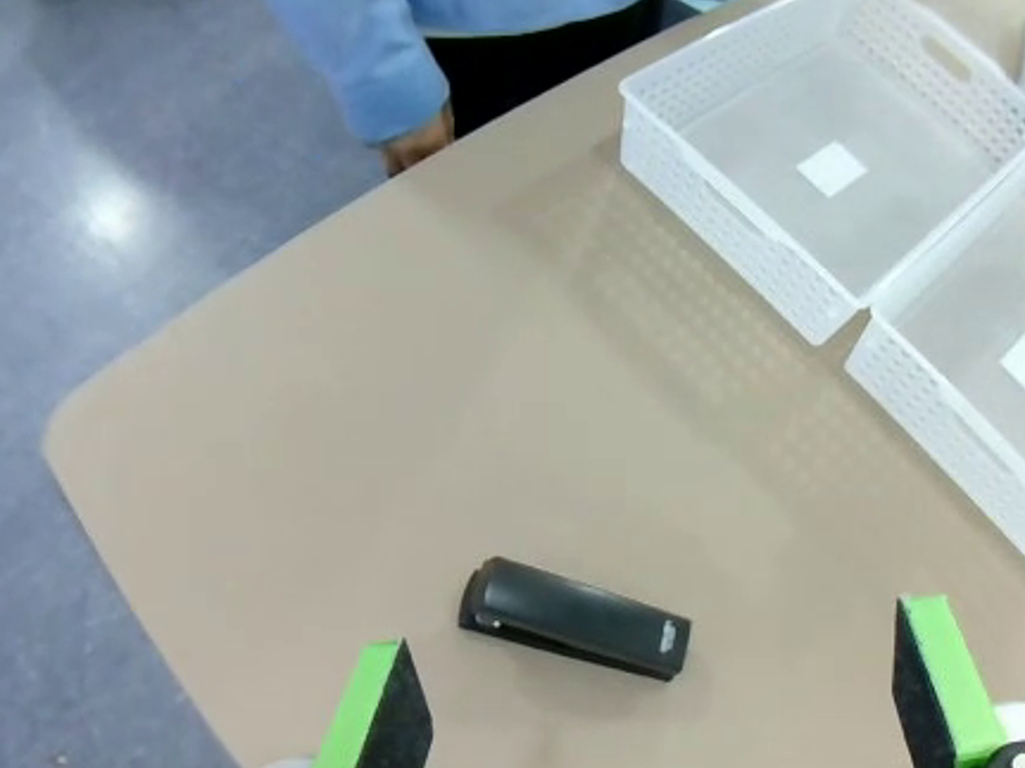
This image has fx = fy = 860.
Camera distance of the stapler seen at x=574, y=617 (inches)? About 16.3 inches.
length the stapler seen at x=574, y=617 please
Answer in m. Maybe 0.116 meters.
